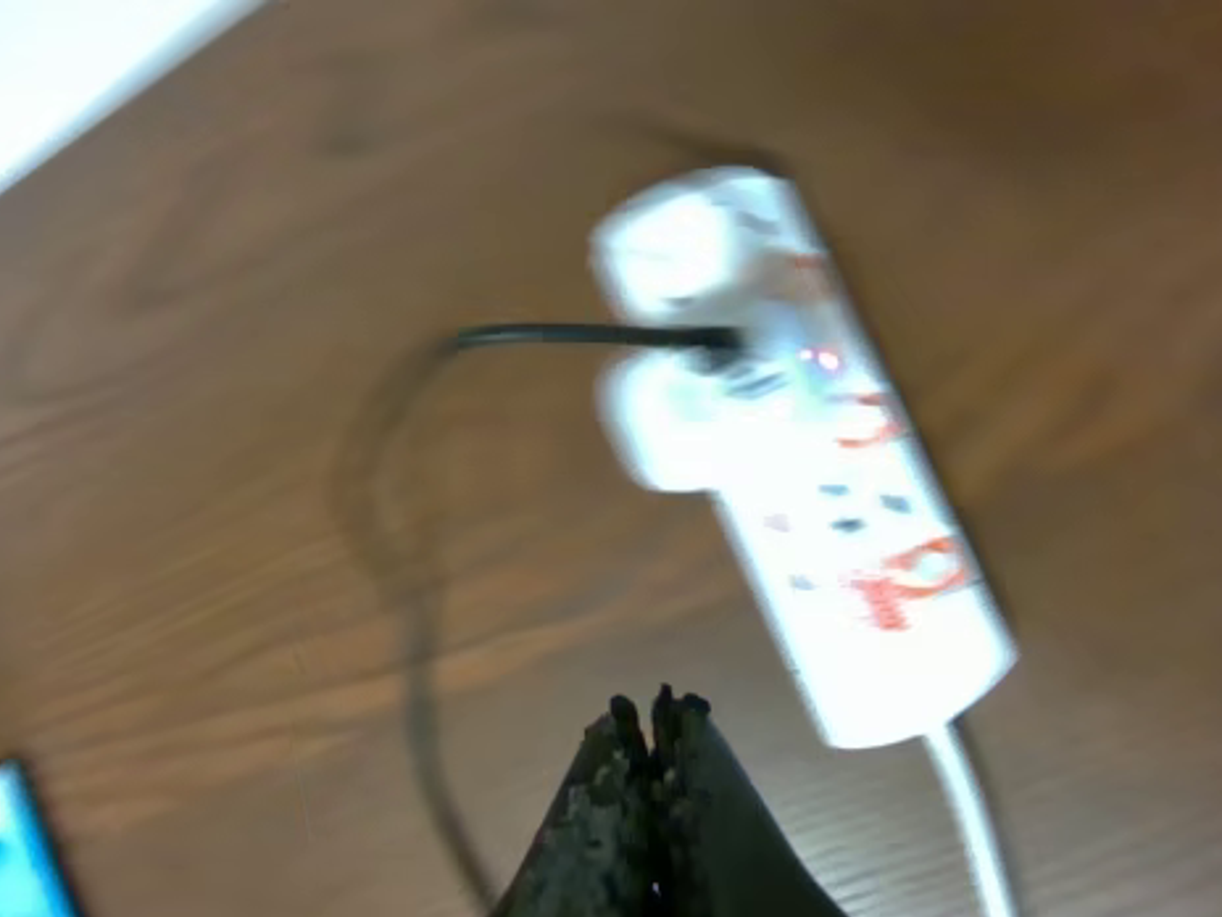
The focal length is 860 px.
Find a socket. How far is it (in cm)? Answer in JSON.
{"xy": [775, 433], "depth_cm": 26.9}
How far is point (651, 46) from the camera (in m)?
0.35
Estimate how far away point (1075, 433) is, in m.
0.29
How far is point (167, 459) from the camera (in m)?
0.42
